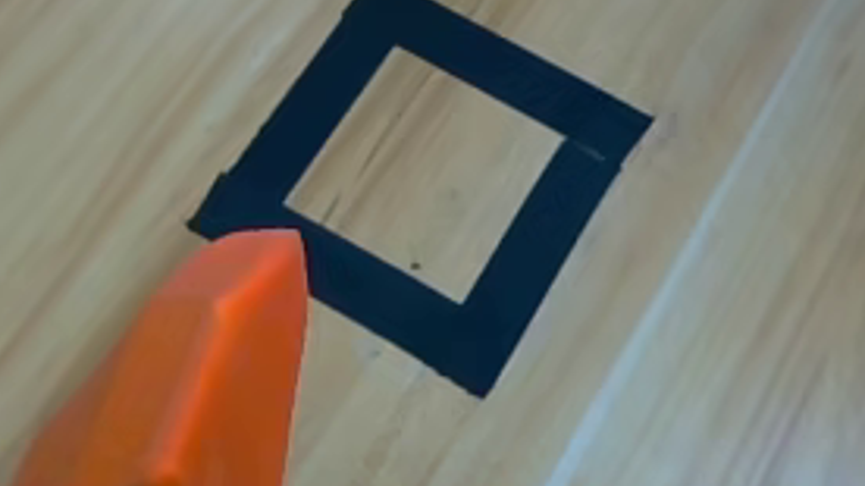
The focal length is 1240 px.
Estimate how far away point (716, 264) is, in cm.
36.6
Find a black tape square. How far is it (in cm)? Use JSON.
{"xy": [465, 343], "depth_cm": 35.3}
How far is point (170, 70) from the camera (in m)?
0.38
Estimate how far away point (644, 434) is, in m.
0.34
